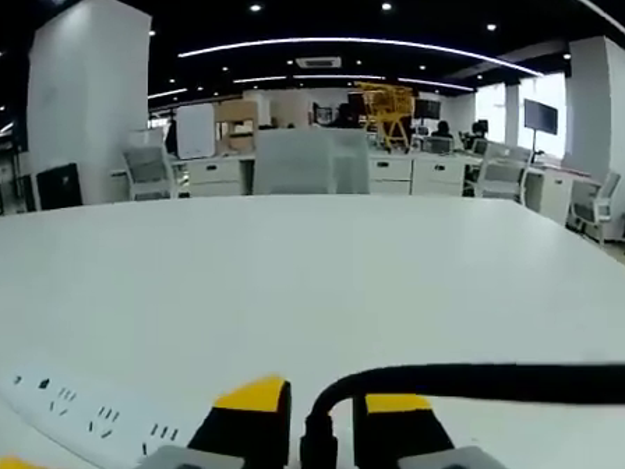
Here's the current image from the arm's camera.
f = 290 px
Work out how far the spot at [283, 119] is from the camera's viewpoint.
Approximately 2.731 m
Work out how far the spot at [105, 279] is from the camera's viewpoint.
Approximately 0.286 m
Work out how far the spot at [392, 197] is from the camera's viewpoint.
Approximately 0.637 m
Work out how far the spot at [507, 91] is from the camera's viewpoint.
Approximately 4.484 m
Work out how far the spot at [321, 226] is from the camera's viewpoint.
Approximately 0.453 m
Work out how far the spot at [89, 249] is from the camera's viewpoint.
Approximately 0.378 m
